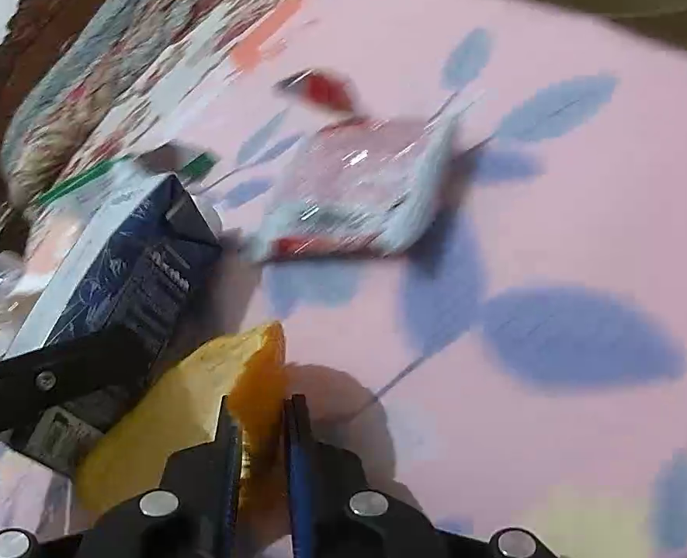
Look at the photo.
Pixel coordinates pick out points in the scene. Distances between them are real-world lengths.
The distance from pixel (519, 374) to pixel (580, 490) is 1.3 inches.
A string stretched from pixel (255, 216) to pixel (395, 195) would measure 3.3 inches.
Between pixel (386, 162) and pixel (255, 216), the one that lies farther from the camera is pixel (255, 216).
Pixel (518, 552) sits 2.6 inches from the camera.
Of pixel (395, 195) and pixel (599, 309), the one with the larger depth is pixel (395, 195).
Relative to the camera, pixel (580, 490) sits at a depth of 3.4 inches.
The range from the camera to pixel (519, 374) is 4.4 inches.
